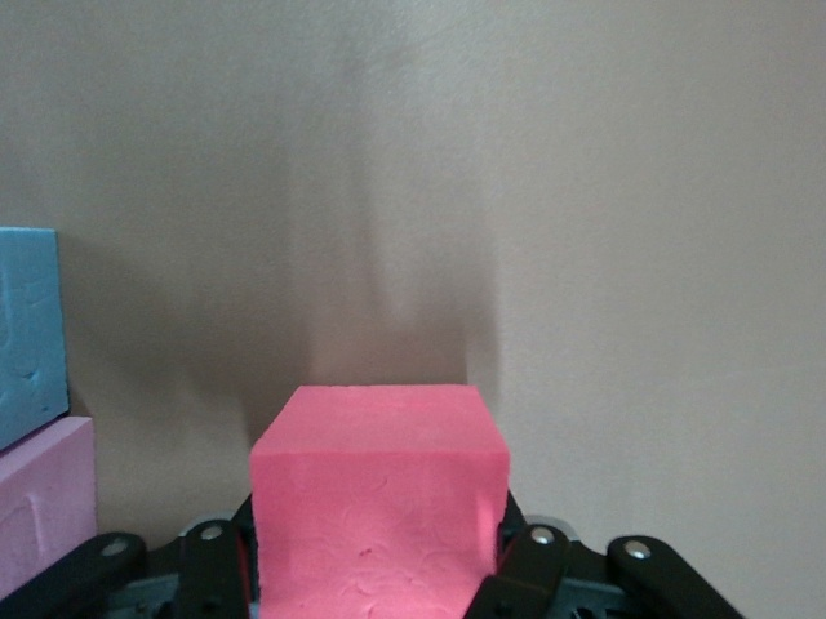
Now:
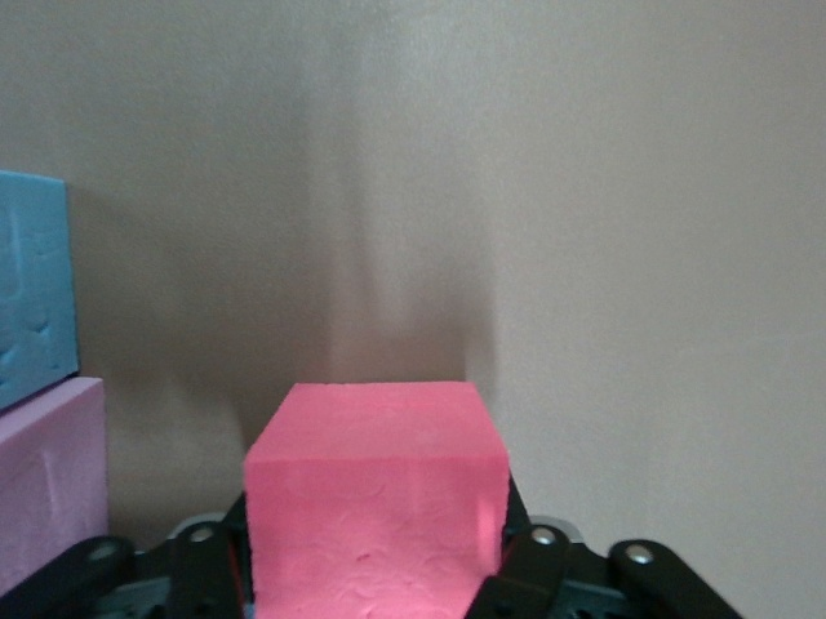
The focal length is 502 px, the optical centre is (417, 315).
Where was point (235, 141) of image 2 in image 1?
[219, 189]
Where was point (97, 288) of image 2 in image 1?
[87, 331]
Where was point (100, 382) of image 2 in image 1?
[89, 421]
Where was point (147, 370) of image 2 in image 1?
[135, 409]
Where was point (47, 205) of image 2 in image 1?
[37, 255]
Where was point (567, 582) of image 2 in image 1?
on the gripper
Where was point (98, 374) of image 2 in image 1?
[88, 413]
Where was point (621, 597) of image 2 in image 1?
on the gripper
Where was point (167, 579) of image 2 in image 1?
on the gripper
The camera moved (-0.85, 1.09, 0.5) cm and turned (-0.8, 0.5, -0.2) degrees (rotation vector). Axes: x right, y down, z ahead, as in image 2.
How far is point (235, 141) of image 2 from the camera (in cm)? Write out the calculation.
Match in image 1: (219, 189)
Lens distortion: small
With the camera's turn undone = (219, 189) rotated by (0.8, -0.5, 0.2) degrees = (214, 180)
Parallax in y = 180 - 141 = 39 px
Pixels from centre = 180 - 315 = -135 px
Depth = (focal length * move down - pixels from centre * move ahead) / parallax = (502 * 1.09 - (-135) * 0.5) / 39 = (547.18 - (-67.5)) / 39 = 614.68 / 39 = 15.8 cm
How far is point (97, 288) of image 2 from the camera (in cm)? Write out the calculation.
Match in image 1: (87, 331)
Lens distortion: small
With the camera's turn undone = (87, 331) rotated by (0.8, -0.5, 0.2) degrees = (81, 323)
Parallax in y = 323 - 288 = 35 px
Pixels from centre = 323 - 315 = 8 px
Depth = (focal length * move down - pixels from centre * move ahead) / parallax = (502 * 1.09 - 8 * 0.5) / 35 = (547.18 - 4) / 35 = 543.18 / 35 = 15.5 cm
